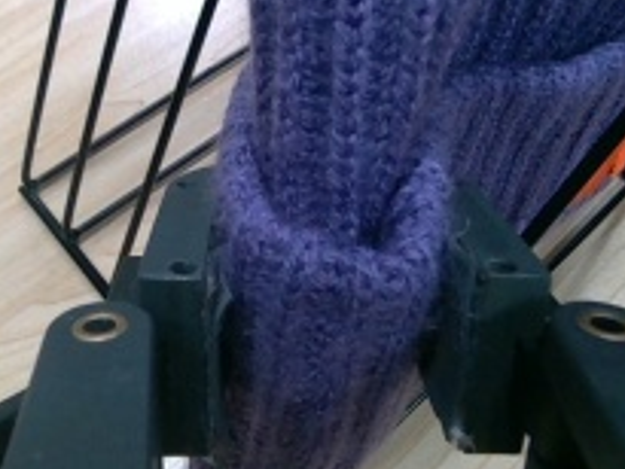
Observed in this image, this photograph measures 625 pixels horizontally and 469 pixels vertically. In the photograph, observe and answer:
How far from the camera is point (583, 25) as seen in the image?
0.10 m

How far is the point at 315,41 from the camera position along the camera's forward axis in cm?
7.1

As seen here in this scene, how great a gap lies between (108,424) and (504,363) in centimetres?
4.3

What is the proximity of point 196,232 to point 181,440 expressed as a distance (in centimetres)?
2.5

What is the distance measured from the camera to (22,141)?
26.6 centimetres

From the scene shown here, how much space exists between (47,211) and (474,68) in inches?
7.75

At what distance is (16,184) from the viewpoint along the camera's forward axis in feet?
0.84

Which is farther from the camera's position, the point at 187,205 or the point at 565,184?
the point at 565,184

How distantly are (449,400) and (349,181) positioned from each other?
2.8cm

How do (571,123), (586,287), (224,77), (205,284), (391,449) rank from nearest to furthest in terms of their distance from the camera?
(205,284), (571,123), (391,449), (586,287), (224,77)

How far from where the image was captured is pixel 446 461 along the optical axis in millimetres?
220

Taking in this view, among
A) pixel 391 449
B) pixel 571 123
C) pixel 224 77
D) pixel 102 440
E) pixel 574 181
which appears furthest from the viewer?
pixel 224 77

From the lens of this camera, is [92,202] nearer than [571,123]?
No

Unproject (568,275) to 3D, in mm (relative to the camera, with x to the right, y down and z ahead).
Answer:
(93, 15, 255)

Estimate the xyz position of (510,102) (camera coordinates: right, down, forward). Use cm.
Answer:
(2.8, -1.9, 9.7)

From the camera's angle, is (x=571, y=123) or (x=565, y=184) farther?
(x=565, y=184)

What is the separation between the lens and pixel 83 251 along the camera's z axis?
0.24m

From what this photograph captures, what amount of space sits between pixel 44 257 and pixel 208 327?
18.7 centimetres

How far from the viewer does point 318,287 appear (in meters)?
0.08

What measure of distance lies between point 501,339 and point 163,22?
272 millimetres

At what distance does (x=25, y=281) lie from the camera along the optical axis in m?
0.24

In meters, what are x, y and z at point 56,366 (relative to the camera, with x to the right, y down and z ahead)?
(-0.025, 0.013, 0.063)

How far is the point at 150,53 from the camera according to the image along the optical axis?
0.29m
